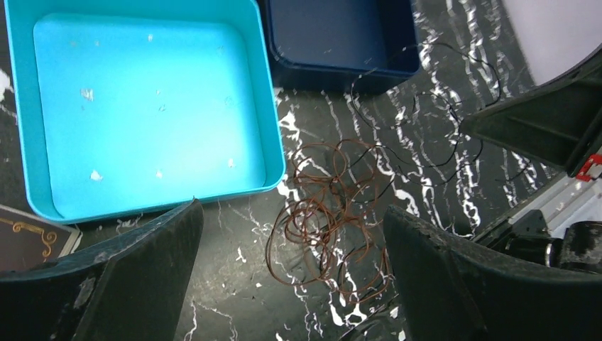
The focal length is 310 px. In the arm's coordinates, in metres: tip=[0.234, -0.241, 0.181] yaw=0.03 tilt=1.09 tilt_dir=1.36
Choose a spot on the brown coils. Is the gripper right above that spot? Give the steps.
Brown coils: pixel (319, 219)
Going straight down, the gripper lands at: (222, 217)
Error right in the image: about 0.107 m
Error up in the image: about -0.002 m
Image right, in the arm's axes = (cos(yaw), sin(yaw)) = (cos(0.03), sin(0.03)) = (1.000, 0.030)
Image up, in the arm's axes = (-sin(yaw), cos(yaw)) = (-0.030, 1.000)
Move = error right * image right + error up * image up = 0.107 * (1.000, 0.030) + (-0.002) * (-0.030, 1.000) = (0.107, 0.001) m
Target = tip + move = (0.234, -0.241) + (0.107, 0.001) = (0.341, -0.240) m
Distance to move = sqrt(0.107^2 + 0.001^2) = 0.107 m
Lined up (within 0.02 m)? 0.107 >= 0.02, so no
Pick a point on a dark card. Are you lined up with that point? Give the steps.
Dark card: pixel (28, 239)
Going straight down, the gripper lands at: (222, 217)
Error right in the image: about -0.146 m
Error up in the image: about -0.018 m
Image right, in the arm's axes = (cos(yaw), sin(yaw)) = (cos(0.03), sin(0.03)) = (1.000, 0.030)
Image up, in the arm's axes = (-sin(yaw), cos(yaw)) = (-0.030, 1.000)
Move = error right * image right + error up * image up = -0.146 * (1.000, 0.030) + (-0.018) * (-0.030, 1.000) = (-0.145, -0.022) m
Target = tip + move = (0.234, -0.241) + (-0.145, -0.022) = (0.089, -0.263) m
Distance to move = sqrt((-0.145)^2 + (-0.022)^2) = 0.147 m
Lined up (within 0.02 m)? 0.147 >= 0.02, so no
